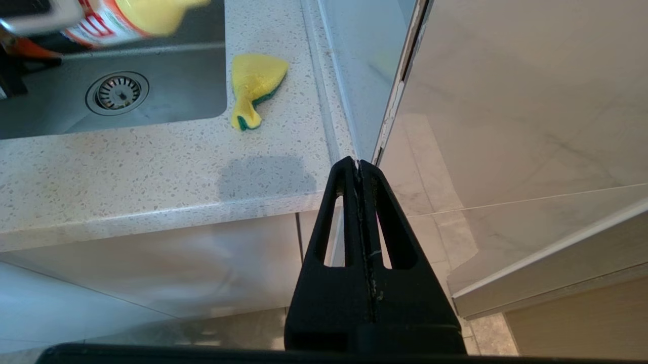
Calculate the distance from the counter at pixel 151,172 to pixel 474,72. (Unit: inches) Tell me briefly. About 11.1 inches, straight-line.
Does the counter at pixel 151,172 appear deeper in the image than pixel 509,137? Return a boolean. True
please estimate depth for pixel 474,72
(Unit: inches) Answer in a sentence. Pixel 474,72 sits about 6.6 inches away.
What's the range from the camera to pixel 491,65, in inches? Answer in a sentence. It's roughly 6.5 inches from the lens.
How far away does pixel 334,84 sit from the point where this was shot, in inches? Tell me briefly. 12.2 inches from the camera.
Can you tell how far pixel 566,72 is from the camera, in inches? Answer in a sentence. I'd say 6.9 inches.
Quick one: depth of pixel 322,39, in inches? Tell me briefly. 13.4 inches.
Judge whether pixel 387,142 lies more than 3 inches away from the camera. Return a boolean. True
